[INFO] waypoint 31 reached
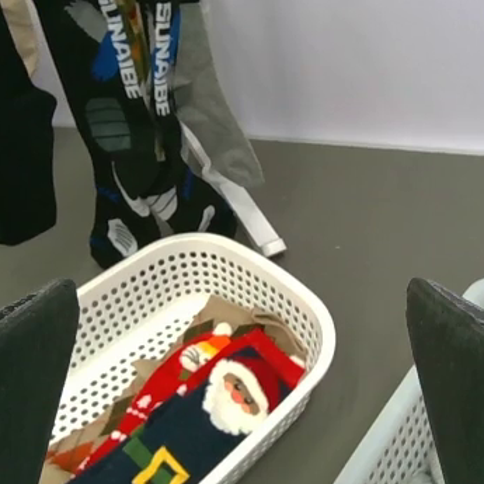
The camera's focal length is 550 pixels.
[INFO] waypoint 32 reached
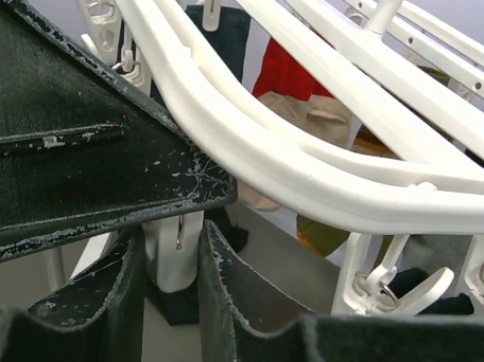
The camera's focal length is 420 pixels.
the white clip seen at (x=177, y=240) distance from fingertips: 23 mm
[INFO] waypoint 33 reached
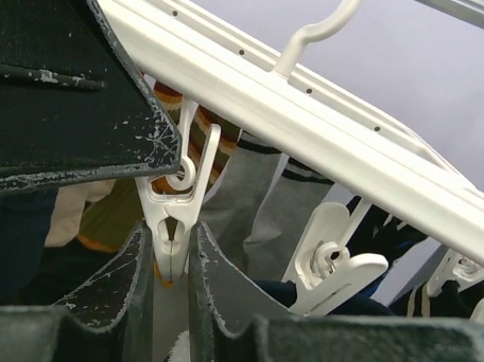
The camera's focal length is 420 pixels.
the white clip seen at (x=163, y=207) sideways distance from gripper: 3 mm left
